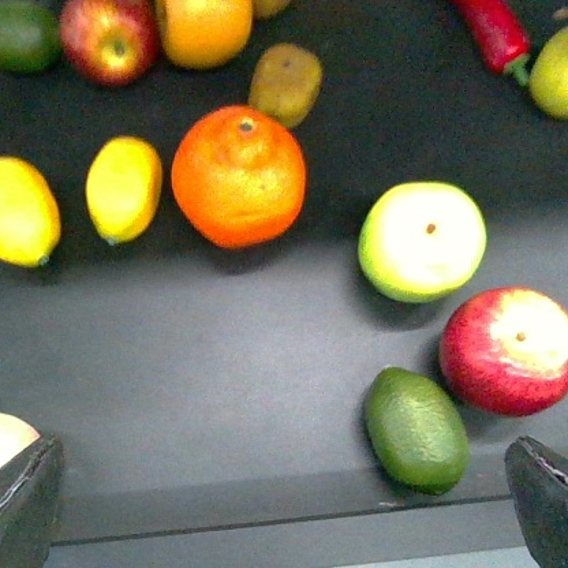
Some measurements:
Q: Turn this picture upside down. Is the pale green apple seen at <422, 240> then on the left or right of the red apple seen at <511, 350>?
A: right
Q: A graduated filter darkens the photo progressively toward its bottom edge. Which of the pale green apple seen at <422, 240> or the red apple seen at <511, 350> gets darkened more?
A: the red apple
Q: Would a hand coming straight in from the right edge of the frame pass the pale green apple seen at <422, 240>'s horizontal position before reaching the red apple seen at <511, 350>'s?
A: no
